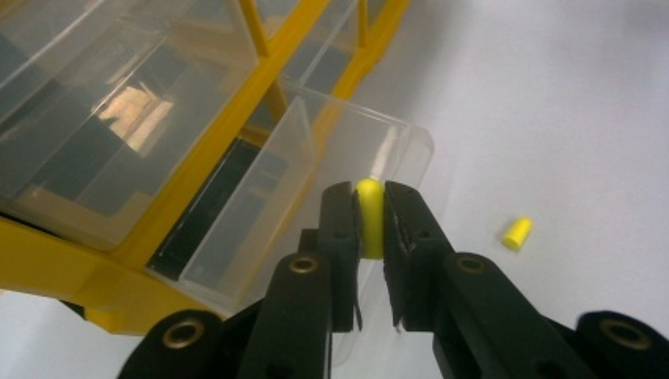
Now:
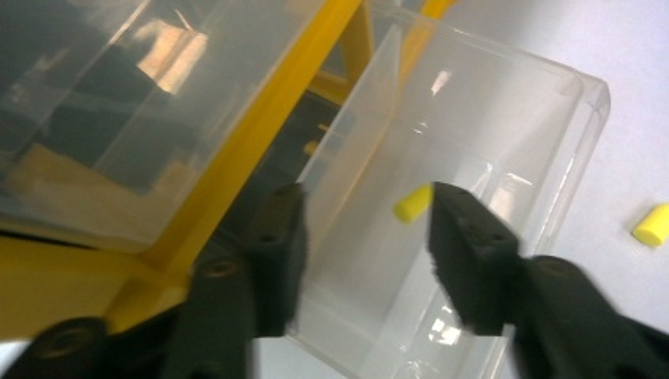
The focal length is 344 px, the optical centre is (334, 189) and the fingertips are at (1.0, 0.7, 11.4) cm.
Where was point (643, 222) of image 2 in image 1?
[507, 232]
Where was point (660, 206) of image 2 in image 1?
[520, 219]
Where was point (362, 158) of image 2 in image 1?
[292, 194]
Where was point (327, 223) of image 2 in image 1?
[264, 248]
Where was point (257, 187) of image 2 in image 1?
[198, 215]
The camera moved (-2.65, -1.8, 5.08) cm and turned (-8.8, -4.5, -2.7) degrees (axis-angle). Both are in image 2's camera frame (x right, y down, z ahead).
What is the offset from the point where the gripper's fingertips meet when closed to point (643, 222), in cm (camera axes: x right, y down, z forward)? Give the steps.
In image 1: (507, 232)
Lens distortion: small
With the camera's turn undone = (507, 232) rotated by (8.8, 4.5, 2.7) degrees = (539, 189)
Parallax in x = 539 - 643 = -104 px
Pixels from centre = 539 - 334 = 205 px
Depth = (focal length * move right - pixels from centre * move ahead) / parallax = (344 * (-2.65) - 205 * 5.08) / (-104) = (-911.6 - 1041.4) / (-104) = -1953 / (-104) = 18.8 cm
Right of the camera ~ 17.1 cm
Down from the camera ~ 1.8 cm
Offset = (right, down, depth) - fingertips = (17.1, 1.8, 18.8) - (1.0, 0.7, 11.4) = (16.1, 1.1, 7.4) cm
Between the fingers? no
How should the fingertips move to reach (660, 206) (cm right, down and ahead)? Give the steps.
In image 1: (520, 219)
Lens distortion: small
With the camera's turn undone = (520, 219) rotated by (8.8, 4.5, 2.7) degrees = (555, 176)
Parallax in x = 555 - 660 = -105 px
Pixels from centre = 555 - 334 = 221 px
Depth = (focal length * move right - pixels from centre * move ahead) / parallax = (344 * (-2.65) - 221 * 5.08) / (-105) = (-911.6 - 1122.68) / (-105) = -2034.28 / (-105) = 19.4 cm
Right of the camera ~ 18.6 cm
Down from the camera ~ 0.9 cm
Offset = (right, down, depth) - fingertips = (18.6, 0.9, 19.4) - (1.0, 0.7, 11.4) = (17.6, 0.2, 8.0) cm
Between the fingers? no
